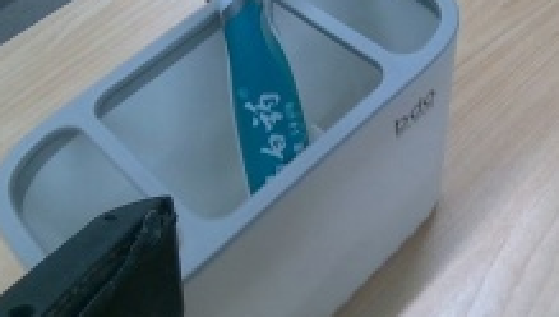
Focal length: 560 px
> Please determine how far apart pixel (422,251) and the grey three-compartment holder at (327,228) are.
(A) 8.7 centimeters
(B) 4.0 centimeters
(A) 8.7 centimeters
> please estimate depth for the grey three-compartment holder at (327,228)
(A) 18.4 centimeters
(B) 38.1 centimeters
(A) 18.4 centimeters
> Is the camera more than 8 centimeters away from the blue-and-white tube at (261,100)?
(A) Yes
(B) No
(A) Yes
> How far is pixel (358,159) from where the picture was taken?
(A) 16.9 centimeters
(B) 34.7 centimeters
(A) 16.9 centimeters
